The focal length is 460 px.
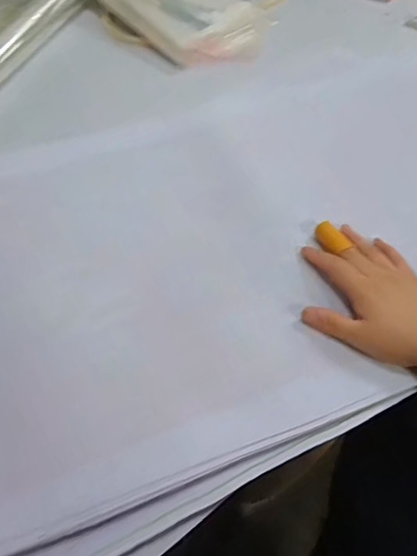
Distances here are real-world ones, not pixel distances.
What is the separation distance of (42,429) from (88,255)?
0.192 metres

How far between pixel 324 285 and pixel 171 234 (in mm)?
175

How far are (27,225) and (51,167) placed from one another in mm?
92

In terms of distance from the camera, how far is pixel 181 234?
1.685ft

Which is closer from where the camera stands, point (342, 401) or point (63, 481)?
point (63, 481)

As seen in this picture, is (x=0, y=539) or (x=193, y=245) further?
(x=193, y=245)

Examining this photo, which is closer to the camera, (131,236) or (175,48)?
(131,236)

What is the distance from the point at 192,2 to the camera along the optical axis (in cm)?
76.0

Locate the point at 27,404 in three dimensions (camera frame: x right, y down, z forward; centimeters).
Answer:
(-14.8, 10.3, 39.3)

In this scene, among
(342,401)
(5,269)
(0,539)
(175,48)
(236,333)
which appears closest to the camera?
(0,539)

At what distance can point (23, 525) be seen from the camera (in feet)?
1.137

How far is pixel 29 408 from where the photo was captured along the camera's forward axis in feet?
1.285

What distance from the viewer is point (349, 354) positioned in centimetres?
41.6

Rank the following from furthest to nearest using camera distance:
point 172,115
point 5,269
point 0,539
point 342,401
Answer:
point 172,115 → point 5,269 → point 342,401 → point 0,539

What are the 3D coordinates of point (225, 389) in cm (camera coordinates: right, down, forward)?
(1.5, 9.8, 41.8)

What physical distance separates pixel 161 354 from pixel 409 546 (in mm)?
346

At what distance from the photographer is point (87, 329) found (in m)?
0.449

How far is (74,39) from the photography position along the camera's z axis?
72.8cm

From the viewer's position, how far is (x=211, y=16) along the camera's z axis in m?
0.758

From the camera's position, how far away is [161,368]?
0.428 metres

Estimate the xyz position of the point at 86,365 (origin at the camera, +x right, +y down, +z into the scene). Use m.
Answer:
(-0.109, 0.077, 0.424)

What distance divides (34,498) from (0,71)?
1.966 ft

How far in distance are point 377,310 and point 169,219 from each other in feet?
0.815
